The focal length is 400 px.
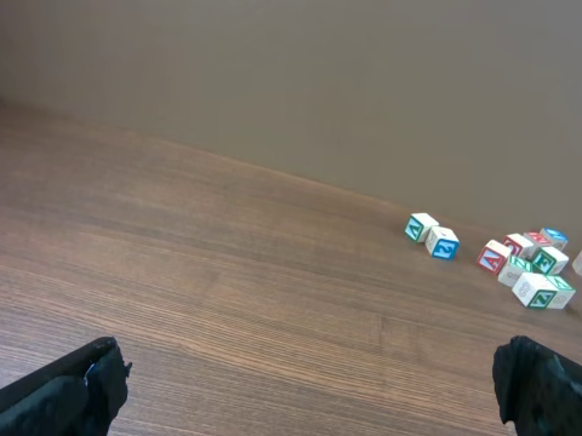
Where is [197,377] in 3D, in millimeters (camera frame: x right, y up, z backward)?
(-67, -114, -285)

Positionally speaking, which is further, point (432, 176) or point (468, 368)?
point (432, 176)

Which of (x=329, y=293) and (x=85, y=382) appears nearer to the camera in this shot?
(x=85, y=382)

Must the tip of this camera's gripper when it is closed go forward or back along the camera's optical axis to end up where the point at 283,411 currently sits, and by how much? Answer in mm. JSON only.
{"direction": "forward", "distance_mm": 180}

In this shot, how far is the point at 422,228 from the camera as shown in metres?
0.521

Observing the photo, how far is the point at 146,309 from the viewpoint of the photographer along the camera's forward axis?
0.330m

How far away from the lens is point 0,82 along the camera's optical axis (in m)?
0.636

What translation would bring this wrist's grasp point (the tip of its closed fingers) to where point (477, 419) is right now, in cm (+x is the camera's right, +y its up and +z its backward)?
(14.2, -12.6, -20.5)

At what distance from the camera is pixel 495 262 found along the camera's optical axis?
1.640ft

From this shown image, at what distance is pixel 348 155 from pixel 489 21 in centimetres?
25.8

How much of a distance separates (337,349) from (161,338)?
0.143 meters

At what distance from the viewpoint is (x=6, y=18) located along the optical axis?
1.927 feet

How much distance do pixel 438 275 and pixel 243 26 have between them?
1.373 feet

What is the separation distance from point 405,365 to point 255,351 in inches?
5.15

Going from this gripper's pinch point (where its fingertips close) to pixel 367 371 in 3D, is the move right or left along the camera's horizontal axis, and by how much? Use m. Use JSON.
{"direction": "right", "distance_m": 0.059}

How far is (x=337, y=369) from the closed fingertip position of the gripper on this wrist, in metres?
0.241

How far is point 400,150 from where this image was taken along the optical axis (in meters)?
0.590

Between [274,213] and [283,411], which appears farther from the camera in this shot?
[274,213]

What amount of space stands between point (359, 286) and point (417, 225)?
0.526ft

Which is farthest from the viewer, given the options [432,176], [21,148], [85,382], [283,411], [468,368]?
[432,176]

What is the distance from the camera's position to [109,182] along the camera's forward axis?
49.3 centimetres

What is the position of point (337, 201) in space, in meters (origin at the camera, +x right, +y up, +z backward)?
(0.070, 0.024, -0.587)

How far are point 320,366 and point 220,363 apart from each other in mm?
79

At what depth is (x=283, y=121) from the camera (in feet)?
1.957

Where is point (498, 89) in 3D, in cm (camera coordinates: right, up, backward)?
(28.9, 17.9, -52.6)

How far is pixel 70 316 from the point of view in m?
0.308

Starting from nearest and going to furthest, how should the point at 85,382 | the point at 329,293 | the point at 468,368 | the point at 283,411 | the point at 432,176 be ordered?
1. the point at 85,382
2. the point at 283,411
3. the point at 468,368
4. the point at 329,293
5. the point at 432,176
